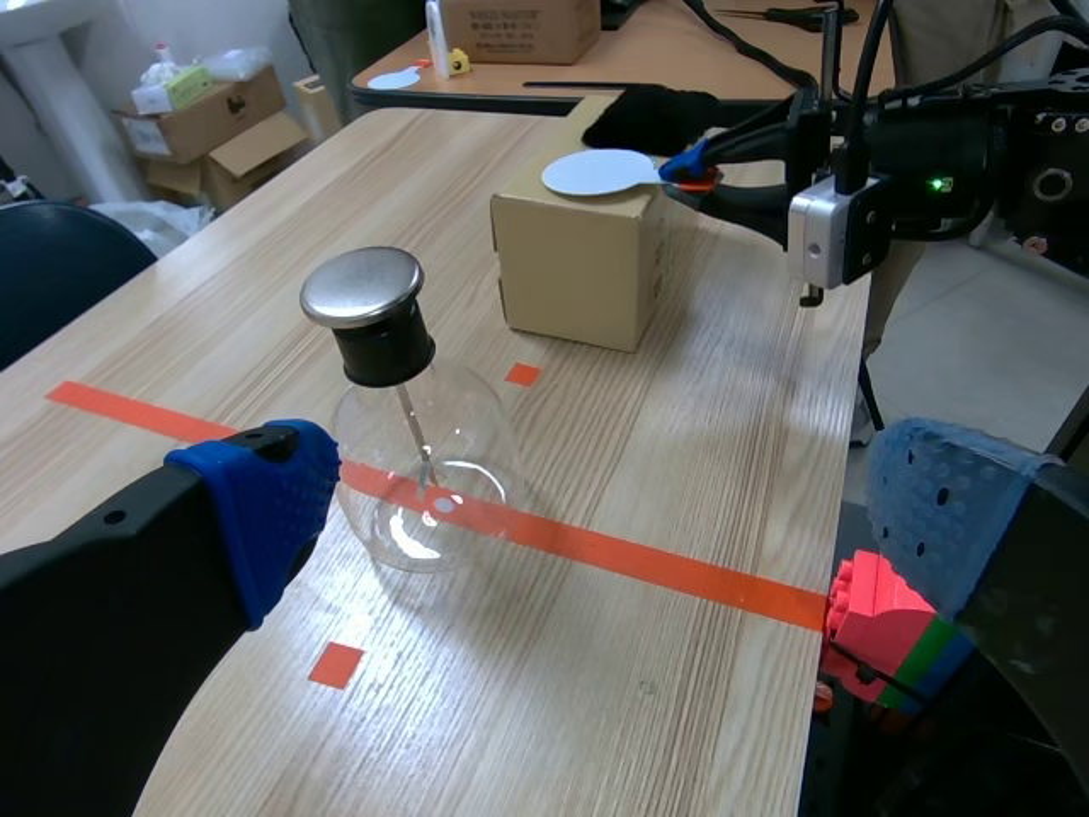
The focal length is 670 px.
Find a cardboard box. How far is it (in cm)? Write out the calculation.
Pixel: (547, 33)
Edge pixels: (444, 32), (599, 32)
Apparent span = 599 - 444 = 155 px
True span ≈ 20.9 cm
Depth = focal length · true span / apparent span = 670 · 20.9 / 155 = 90.3 cm
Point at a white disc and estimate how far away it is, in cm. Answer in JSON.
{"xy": [591, 171], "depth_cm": 42.4}
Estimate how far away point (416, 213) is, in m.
0.62
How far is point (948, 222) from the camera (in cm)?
32.8
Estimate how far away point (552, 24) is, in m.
0.84
